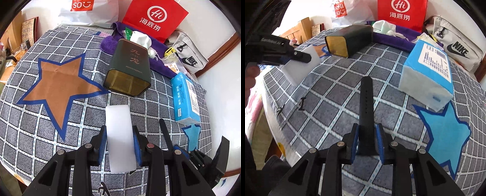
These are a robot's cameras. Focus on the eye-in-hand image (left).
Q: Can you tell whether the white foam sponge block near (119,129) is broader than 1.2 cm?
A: yes
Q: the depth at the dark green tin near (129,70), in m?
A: 0.14 m
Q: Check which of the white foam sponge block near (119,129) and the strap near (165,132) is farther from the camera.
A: the strap
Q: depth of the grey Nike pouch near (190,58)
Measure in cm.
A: 36 cm
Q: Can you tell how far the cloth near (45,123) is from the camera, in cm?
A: 12 cm
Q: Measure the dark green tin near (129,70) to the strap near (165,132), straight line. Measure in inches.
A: 7 in
